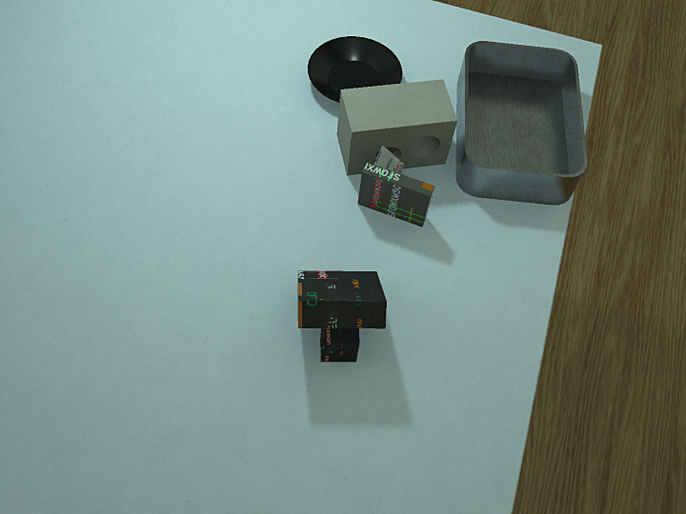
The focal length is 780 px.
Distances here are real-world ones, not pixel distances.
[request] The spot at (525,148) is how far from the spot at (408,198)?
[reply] ~23.6 centimetres
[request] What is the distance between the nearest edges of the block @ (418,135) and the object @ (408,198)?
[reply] ~3.5 centimetres
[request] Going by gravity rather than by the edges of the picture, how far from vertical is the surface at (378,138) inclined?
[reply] ~0 deg
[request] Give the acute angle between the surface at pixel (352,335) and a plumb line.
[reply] ~90 deg
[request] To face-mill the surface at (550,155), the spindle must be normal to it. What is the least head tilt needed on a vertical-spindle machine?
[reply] ~0 deg
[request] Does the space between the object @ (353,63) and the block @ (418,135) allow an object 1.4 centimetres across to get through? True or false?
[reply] true
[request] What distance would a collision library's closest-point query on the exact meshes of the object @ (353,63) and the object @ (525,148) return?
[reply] ~8.8 centimetres
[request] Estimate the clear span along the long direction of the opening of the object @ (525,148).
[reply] ~23.7 centimetres
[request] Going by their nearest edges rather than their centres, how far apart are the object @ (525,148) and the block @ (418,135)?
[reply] ~1.6 centimetres
